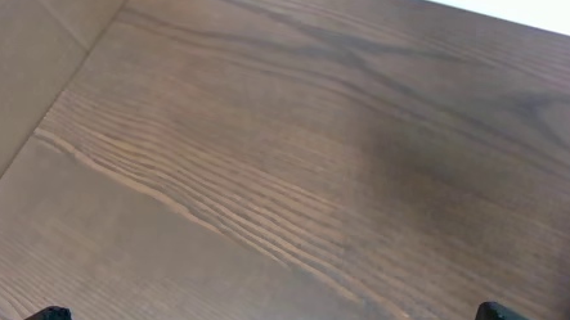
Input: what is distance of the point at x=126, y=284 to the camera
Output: Approx. 425 mm.
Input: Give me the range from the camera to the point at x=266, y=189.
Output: Approx. 445 mm.
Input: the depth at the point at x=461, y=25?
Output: Approx. 491 mm.
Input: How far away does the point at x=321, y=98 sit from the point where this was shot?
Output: Approx. 480 mm.
